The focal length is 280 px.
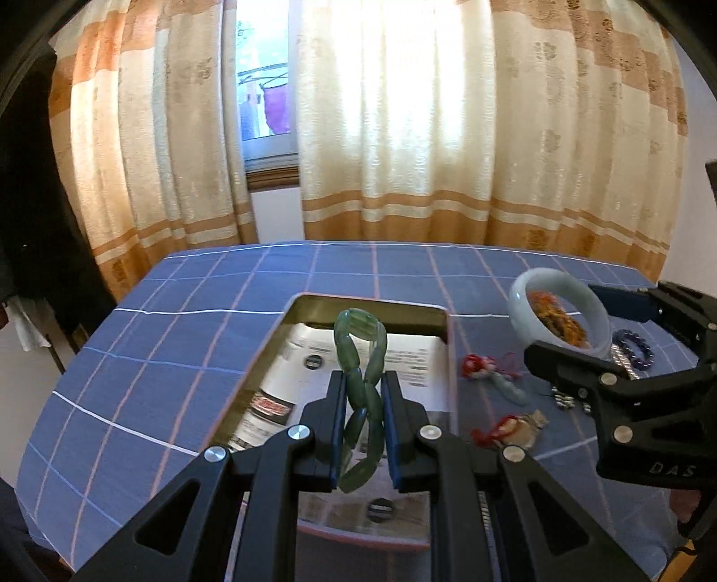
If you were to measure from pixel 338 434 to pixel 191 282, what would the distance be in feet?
1.338

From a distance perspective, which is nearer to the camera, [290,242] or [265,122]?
[290,242]

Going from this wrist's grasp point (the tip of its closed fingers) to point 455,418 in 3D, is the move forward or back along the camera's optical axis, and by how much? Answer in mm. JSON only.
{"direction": "forward", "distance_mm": 25}

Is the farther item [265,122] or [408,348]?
[265,122]

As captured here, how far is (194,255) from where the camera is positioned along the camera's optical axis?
1.526 ft

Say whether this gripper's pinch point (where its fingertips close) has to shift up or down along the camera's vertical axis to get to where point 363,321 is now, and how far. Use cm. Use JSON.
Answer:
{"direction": "up", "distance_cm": 2.9}

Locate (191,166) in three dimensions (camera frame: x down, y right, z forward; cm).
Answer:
(-38.2, -45.4, 56.2)

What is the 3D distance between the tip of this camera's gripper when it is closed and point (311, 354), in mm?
140

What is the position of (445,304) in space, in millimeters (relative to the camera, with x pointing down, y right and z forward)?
(-6, 104, 330)

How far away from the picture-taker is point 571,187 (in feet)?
2.308

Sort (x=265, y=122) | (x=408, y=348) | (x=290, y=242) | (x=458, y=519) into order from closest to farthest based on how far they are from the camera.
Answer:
(x=458, y=519) → (x=408, y=348) → (x=290, y=242) → (x=265, y=122)

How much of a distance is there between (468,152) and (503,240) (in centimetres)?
30.1

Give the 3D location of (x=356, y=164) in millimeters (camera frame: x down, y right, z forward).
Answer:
(-411, -13, 707)

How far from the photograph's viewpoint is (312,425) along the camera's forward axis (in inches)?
3.28

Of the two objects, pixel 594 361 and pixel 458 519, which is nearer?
pixel 458 519

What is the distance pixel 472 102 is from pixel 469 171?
216 mm

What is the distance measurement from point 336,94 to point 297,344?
0.669m

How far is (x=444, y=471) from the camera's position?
2.39 inches

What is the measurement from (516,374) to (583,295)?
0.405 ft

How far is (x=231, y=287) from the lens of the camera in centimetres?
36.2

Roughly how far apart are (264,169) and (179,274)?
510 millimetres

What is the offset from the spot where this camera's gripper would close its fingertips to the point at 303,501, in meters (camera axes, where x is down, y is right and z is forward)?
(0.094, -0.038, 0.019)

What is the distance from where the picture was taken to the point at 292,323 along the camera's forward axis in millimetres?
269

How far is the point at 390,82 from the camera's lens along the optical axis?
1.707ft

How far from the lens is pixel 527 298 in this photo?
0.139 m

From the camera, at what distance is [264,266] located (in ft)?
1.328

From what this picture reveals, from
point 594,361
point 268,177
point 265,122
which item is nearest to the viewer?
point 594,361
